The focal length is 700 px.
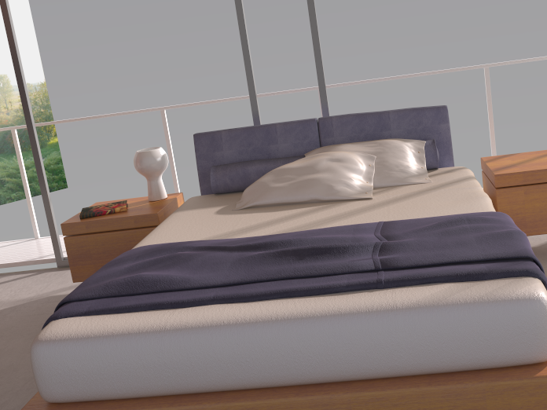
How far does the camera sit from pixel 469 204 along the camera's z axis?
3375 mm

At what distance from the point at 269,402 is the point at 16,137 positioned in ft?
14.8

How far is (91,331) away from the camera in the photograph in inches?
99.6

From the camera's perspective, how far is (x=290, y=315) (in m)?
2.38

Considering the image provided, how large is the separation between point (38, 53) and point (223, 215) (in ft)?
69.7

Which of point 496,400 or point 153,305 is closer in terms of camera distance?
point 496,400

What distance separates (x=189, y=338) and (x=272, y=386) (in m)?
0.33

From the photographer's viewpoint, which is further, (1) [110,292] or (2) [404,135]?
(2) [404,135]

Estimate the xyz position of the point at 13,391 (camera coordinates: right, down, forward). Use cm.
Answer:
(-126, 90, 350)

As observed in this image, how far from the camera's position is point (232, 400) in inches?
94.7

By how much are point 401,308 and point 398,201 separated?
142 centimetres

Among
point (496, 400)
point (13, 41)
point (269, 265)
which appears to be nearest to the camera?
point (496, 400)

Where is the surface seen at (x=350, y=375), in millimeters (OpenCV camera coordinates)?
(262, 576, 2364)

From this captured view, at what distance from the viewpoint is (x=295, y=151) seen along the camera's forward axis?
14.9 feet

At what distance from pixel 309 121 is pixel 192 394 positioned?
2418 mm

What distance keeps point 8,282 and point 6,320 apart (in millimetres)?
921

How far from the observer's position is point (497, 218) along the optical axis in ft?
9.80

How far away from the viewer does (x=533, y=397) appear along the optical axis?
2.24m

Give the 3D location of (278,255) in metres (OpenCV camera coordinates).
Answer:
(0.02, 0.21, 2.89)

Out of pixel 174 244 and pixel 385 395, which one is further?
pixel 174 244

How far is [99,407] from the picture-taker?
2.52 metres

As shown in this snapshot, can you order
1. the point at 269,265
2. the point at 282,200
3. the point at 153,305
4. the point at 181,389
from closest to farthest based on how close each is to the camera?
the point at 181,389 < the point at 153,305 < the point at 269,265 < the point at 282,200

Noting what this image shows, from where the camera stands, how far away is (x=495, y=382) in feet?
7.37
